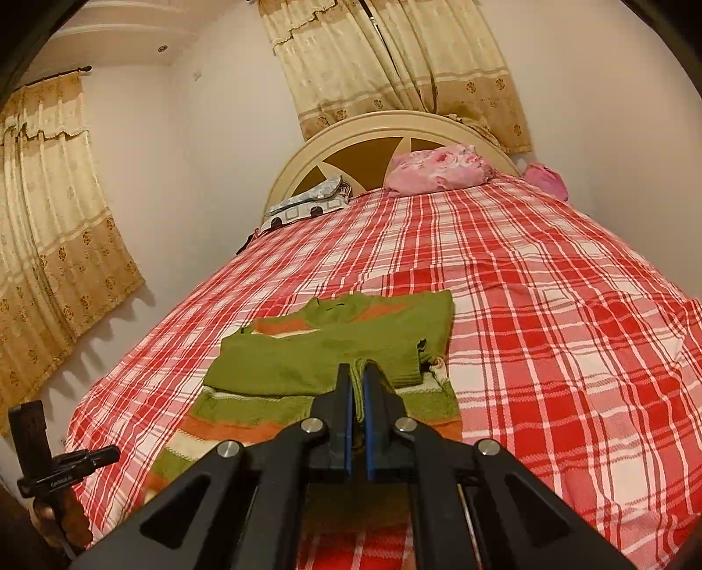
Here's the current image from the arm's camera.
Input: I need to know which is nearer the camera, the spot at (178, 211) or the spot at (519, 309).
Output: The spot at (519, 309)
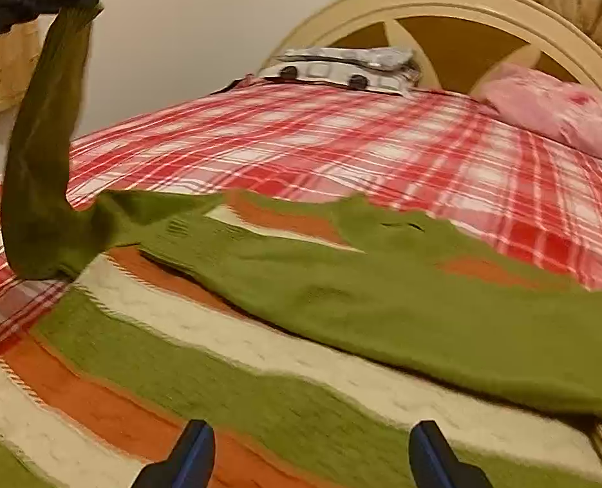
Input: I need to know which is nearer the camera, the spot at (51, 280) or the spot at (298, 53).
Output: The spot at (51, 280)
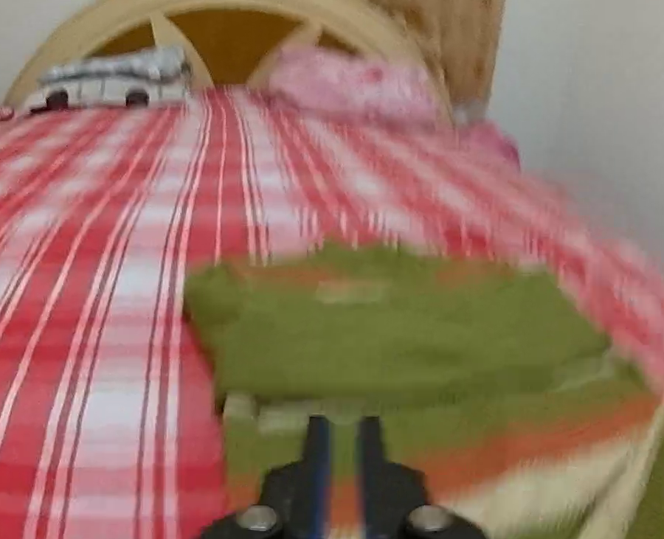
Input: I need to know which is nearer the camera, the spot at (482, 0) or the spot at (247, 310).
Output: The spot at (247, 310)
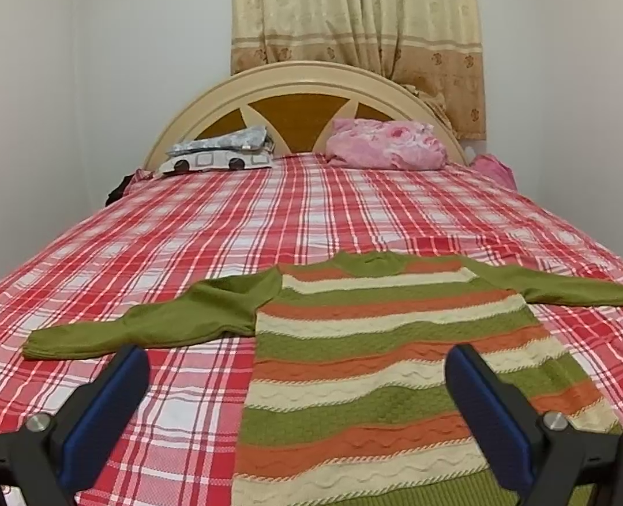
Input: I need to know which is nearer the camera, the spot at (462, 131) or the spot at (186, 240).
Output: The spot at (186, 240)
